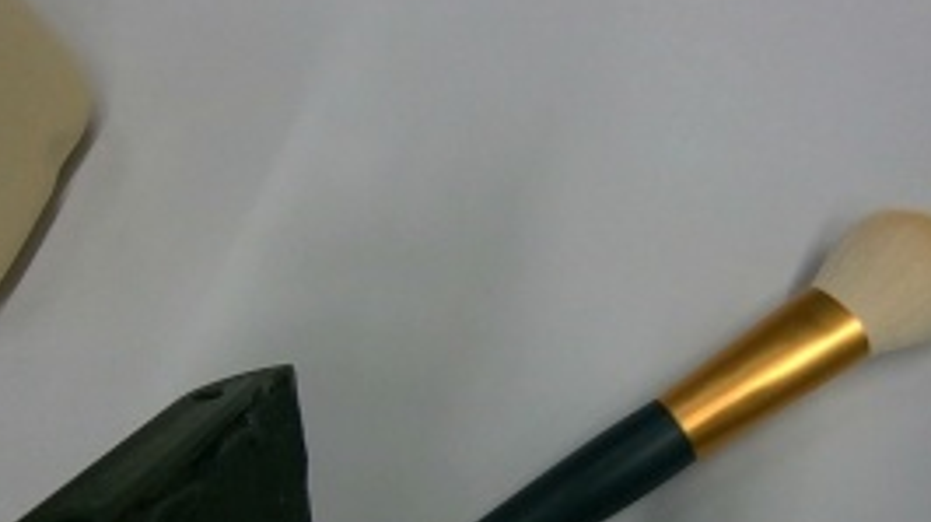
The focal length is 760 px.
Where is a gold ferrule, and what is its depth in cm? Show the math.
Pixel: (803, 345)
Opposite edges: (682, 426), (848, 315)
Size in the image = √((848 − 682)² + (426 − 315)²) = 200 px
Physical size ≈ 4.4 cm
Depth = focal length × physical size / size in the image = 760 × 4.4 / 200 = 16.7 cm
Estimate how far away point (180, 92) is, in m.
0.206
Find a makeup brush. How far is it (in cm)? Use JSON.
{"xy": [901, 285], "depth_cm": 16.4}
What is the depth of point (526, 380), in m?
0.184
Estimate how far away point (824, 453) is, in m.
0.179
